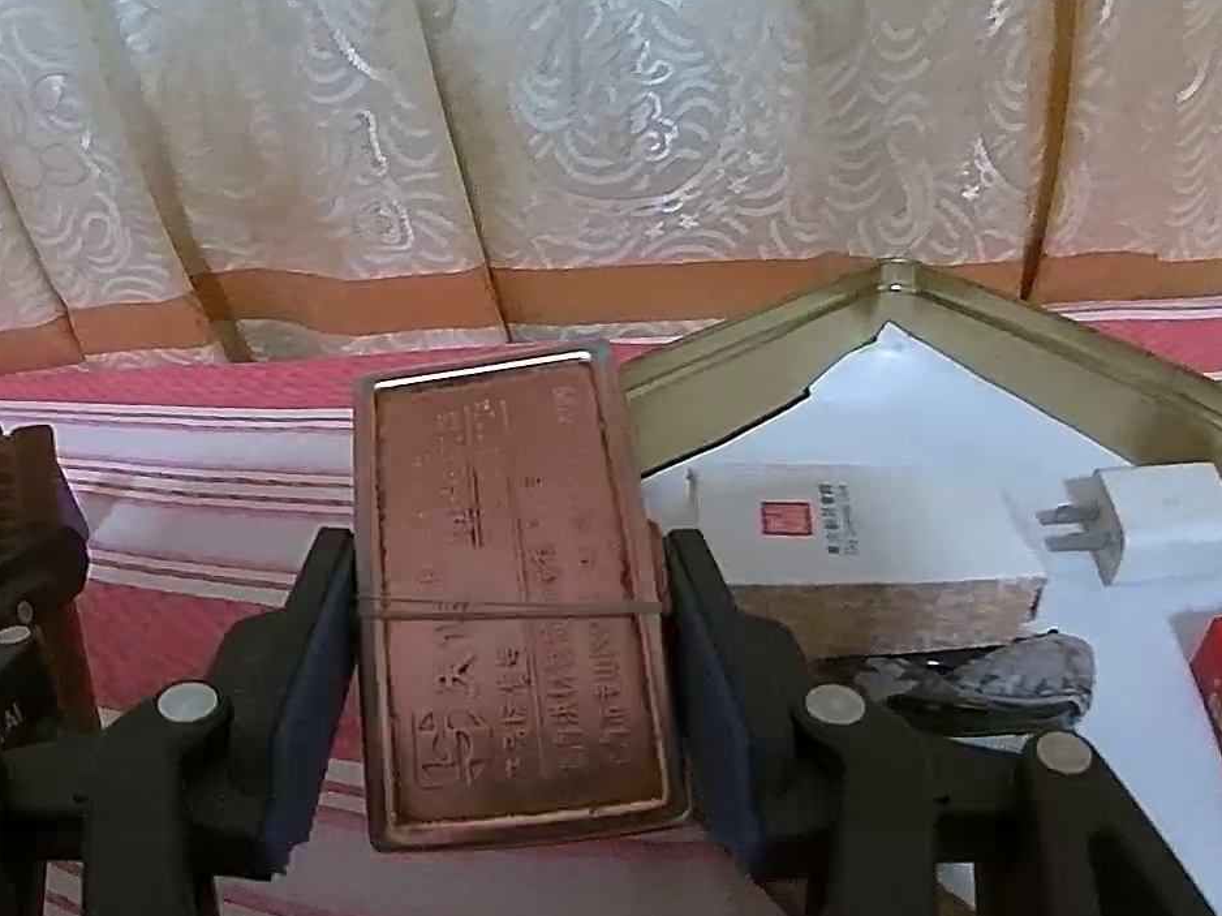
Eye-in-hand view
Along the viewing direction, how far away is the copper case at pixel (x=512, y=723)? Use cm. 9.4 centimetres.
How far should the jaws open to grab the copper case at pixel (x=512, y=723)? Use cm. 4.2 centimetres.
